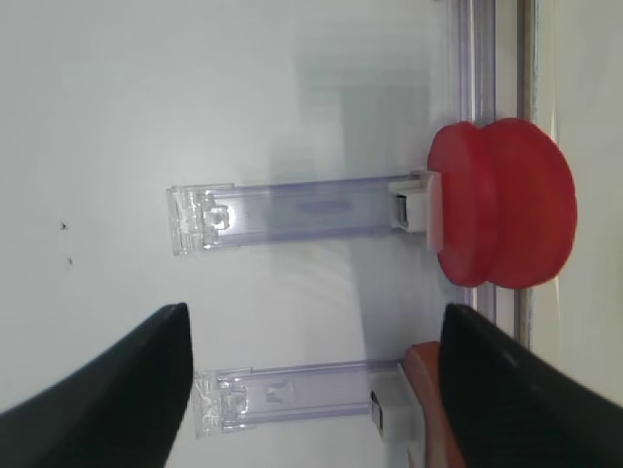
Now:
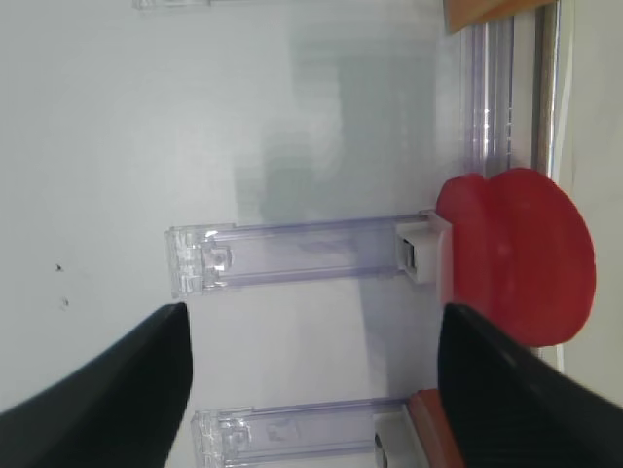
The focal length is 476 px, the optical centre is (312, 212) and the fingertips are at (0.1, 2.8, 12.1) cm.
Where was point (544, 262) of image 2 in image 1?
[529, 200]
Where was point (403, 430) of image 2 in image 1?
[398, 388]
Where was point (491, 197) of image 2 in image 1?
[479, 145]
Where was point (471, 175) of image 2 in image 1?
[461, 124]
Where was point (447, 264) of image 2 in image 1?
[437, 212]
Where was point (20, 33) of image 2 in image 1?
out of view
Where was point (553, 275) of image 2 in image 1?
[537, 212]
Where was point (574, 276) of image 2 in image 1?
[557, 211]
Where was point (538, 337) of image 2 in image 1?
[525, 276]
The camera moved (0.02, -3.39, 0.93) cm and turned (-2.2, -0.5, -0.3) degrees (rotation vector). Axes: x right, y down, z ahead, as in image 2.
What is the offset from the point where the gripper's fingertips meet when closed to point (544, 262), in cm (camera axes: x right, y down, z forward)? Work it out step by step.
Match in image 1: (529, 200)
Lens distortion: small
With the camera's turn undone = (529, 200) rotated by (2.2, 0.5, 0.3) degrees = (535, 183)
Disparity in y = 183 - 262 = -79 px
Pixels from centre = 183 - 212 = -29 px
Depth = (focal length * move down - pixels from centre * move ahead) / disparity = (476 * (-3.39) - (-29) * 0.93) / (-79) = (-1613.64 - (-26.97)) / (-79) = -1586.67 / (-79) = 20.1 cm
Right of the camera = (x - centre x) * depth / focal length = (544 - 312) * 20.1 / 476 = 9.8 cm
Down from the camera = (y - centre y) * depth / focal length = (262 - 212) * 20.1 / 476 = 2.1 cm
From the fingertips = (right, down, depth) - fingertips = (9.8, 2.1, 20.1) - (0.1, 2.8, 12.1) = (9.7, -0.7, 8.0) cm
If I closed now, would that point be between the fingertips? no
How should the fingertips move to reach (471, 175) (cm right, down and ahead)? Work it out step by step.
Match in image 1: (461, 124)
Lens distortion: small
With the camera's turn undone = (461, 124) rotated by (2.2, 0.5, 0.3) degrees = (467, 105)
Disparity in y = 105 - 175 = -70 px
Pixels from centre = 105 - 212 = -107 px
Depth = (focal length * move down - pixels from centre * move ahead) / disparity = (476 * (-3.39) - (-107) * 0.93) / (-70) = (-1613.64 - (-99.51)) / (-70) = -1514.13 / (-70) = 21.6 cm
Right of the camera = (x - centre x) * depth / focal length = (471 - 312) * 21.6 / 476 = 7.2 cm
Down from the camera = (y - centre y) * depth / focal length = (175 - 212) * 21.6 / 476 = -1.7 cm
From the fingertips = (right, down, depth) - fingertips = (7.2, -1.7, 21.6) - (0.1, 2.8, 12.1) = (7.1, -4.5, 9.5) cm
If I closed now, would that point be between the fingertips? no
